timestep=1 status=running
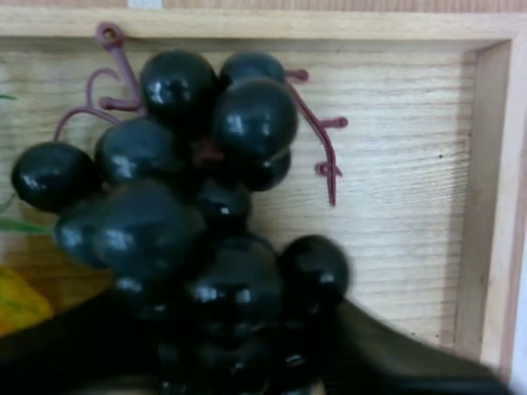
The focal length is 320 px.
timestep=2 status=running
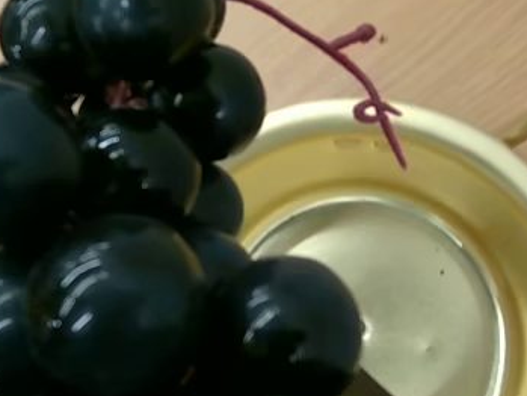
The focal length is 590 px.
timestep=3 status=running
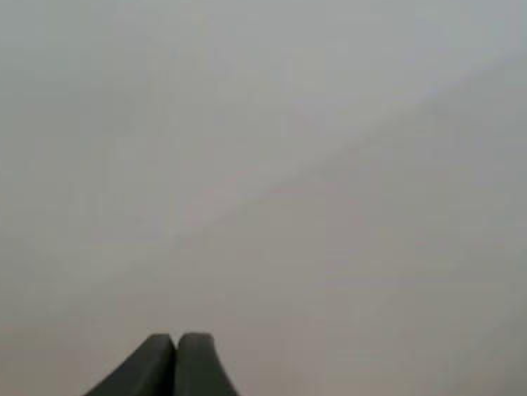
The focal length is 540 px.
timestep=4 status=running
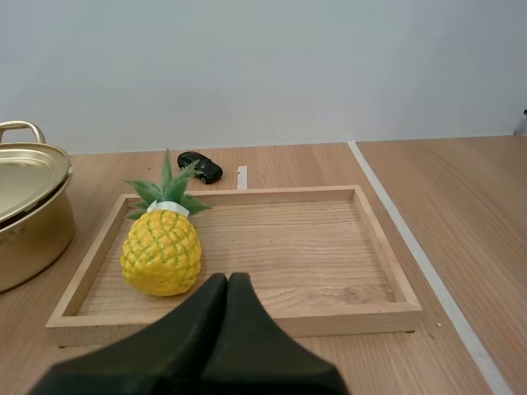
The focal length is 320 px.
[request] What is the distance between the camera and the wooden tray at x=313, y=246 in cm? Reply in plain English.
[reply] It's 29.6 cm away.
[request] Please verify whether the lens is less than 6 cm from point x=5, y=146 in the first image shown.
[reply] no
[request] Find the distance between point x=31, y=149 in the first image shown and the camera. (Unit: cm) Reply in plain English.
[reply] It's about 8.3 cm away.
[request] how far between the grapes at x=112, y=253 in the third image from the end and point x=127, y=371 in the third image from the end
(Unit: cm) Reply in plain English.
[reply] approx 1.5 cm
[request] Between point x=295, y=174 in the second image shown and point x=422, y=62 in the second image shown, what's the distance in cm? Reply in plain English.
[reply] Around 10.0 cm, point to point.
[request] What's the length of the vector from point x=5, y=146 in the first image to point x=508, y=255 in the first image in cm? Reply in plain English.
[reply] I get 18.6 cm.
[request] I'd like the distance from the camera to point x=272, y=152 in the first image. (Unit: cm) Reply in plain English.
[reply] I'd say 8.2 cm.
